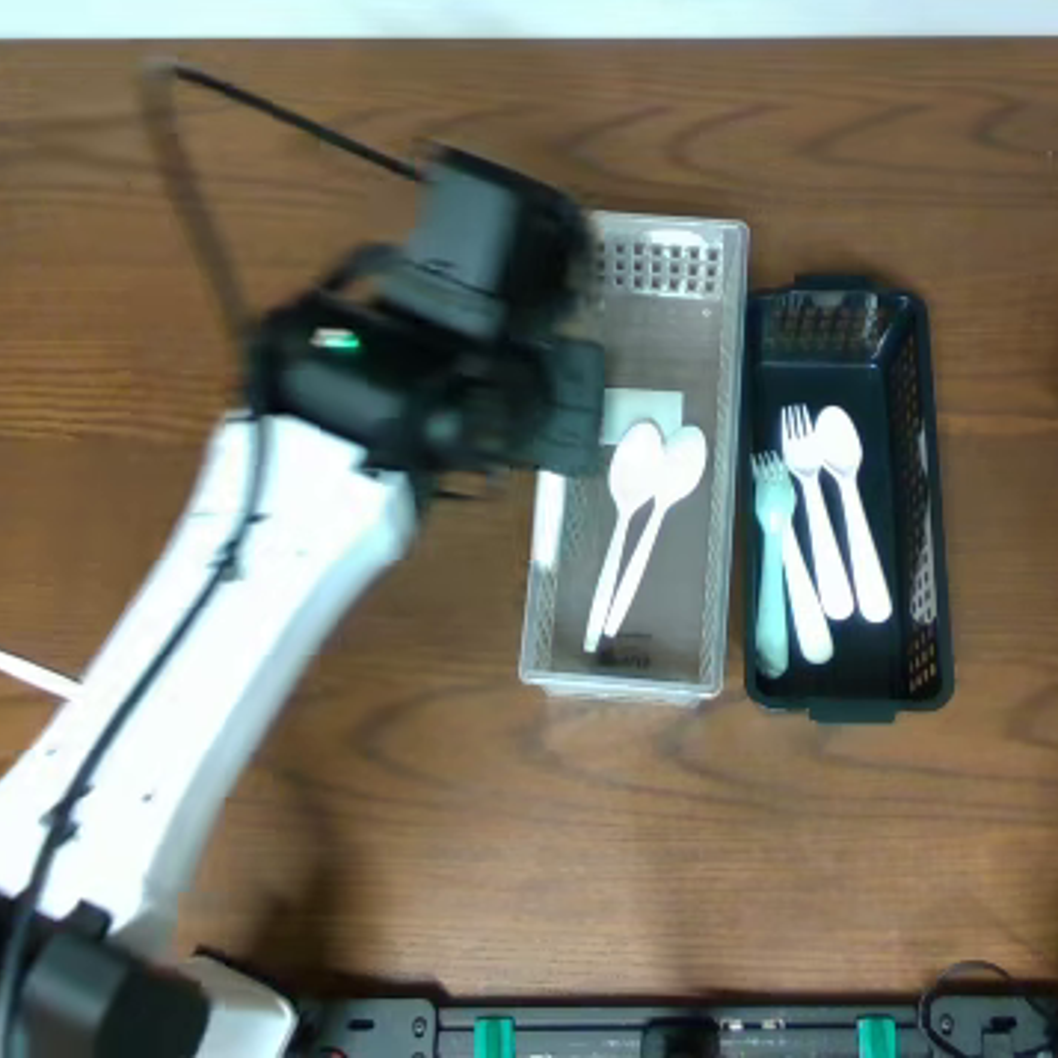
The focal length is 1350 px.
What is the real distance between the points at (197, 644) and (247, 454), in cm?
7.0
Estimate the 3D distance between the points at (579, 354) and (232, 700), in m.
0.27
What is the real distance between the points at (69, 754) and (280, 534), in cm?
9.5
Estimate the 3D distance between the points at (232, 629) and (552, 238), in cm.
21.7
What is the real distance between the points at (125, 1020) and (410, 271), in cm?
28.9
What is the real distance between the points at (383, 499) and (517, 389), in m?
0.14
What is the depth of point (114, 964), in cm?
38.9
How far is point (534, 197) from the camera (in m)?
0.54
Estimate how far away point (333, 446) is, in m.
0.47
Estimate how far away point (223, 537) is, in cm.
45.2
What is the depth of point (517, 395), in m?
0.60
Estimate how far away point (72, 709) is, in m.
0.43
